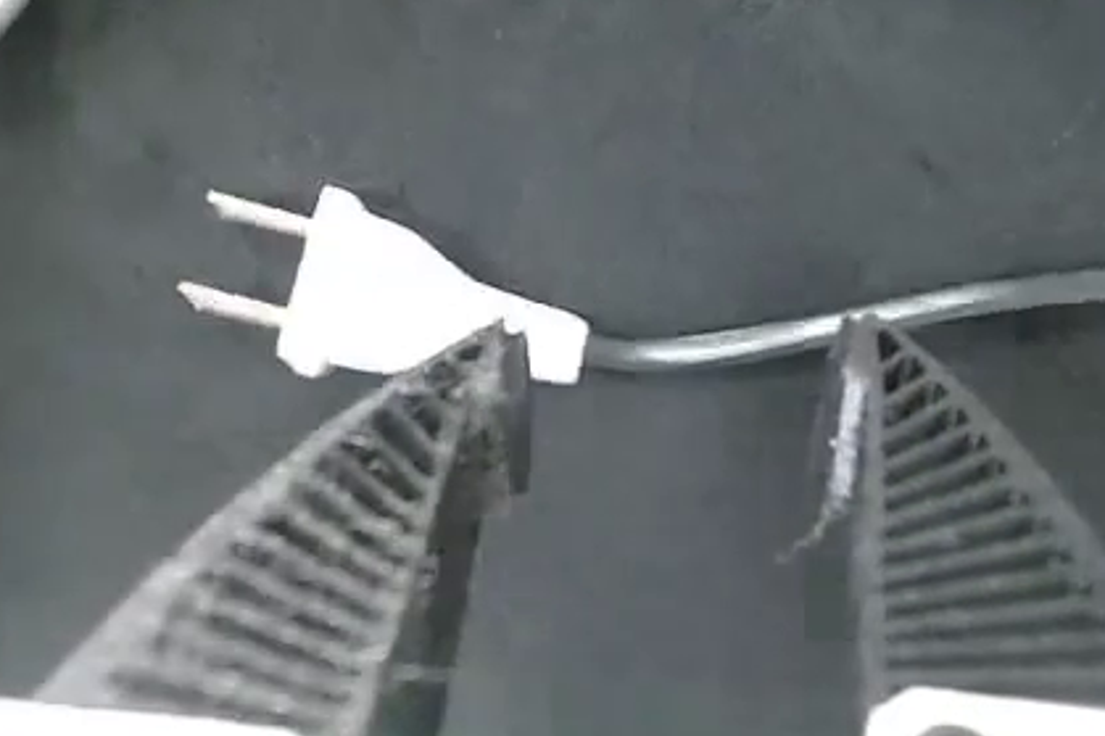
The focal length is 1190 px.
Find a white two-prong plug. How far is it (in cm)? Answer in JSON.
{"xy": [381, 299], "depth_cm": 16.8}
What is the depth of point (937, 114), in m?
0.171
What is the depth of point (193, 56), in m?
0.171
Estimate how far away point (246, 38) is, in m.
0.171
